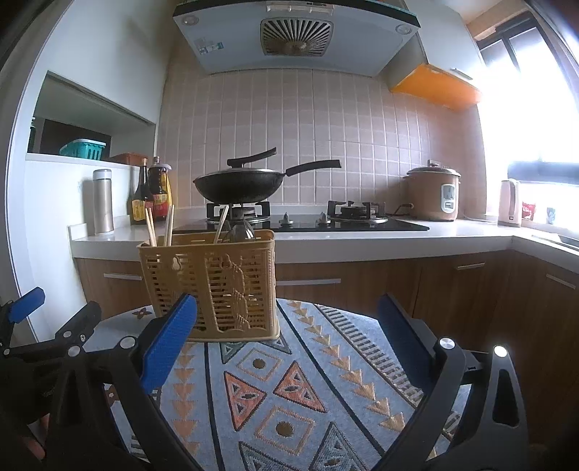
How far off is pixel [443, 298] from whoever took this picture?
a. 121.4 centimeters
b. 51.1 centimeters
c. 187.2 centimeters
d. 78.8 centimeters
b. 51.1 centimeters

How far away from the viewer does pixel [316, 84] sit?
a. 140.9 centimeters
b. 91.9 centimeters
b. 91.9 centimeters

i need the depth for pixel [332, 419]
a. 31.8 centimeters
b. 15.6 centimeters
b. 15.6 centimeters

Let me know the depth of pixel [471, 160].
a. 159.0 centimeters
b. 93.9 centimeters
b. 93.9 centimeters

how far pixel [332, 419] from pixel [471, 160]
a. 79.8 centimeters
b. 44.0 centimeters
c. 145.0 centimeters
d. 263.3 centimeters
c. 145.0 centimeters

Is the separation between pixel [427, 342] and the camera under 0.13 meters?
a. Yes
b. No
a. Yes

